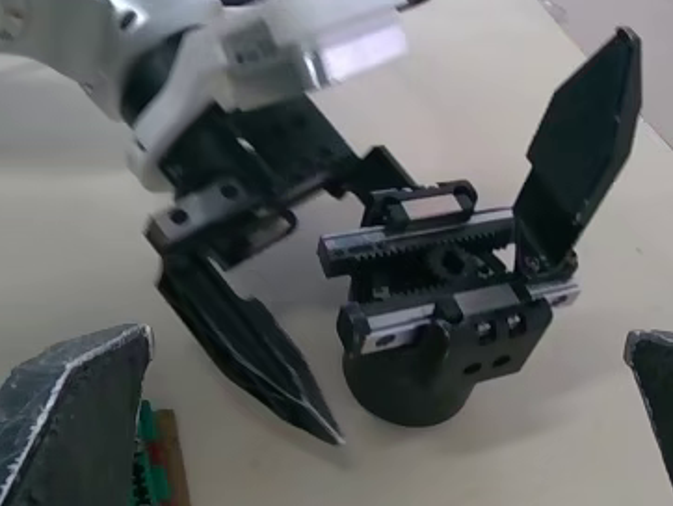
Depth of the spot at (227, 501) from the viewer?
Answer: approximately 21.5 centimetres
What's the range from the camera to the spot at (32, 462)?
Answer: approximately 6.5 centimetres
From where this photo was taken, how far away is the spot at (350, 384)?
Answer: approximately 24.7 centimetres
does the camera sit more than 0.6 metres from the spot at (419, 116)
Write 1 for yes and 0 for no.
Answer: 0
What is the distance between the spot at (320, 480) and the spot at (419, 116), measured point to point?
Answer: approximately 19.3 centimetres
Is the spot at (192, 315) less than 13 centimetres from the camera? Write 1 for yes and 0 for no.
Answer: 0
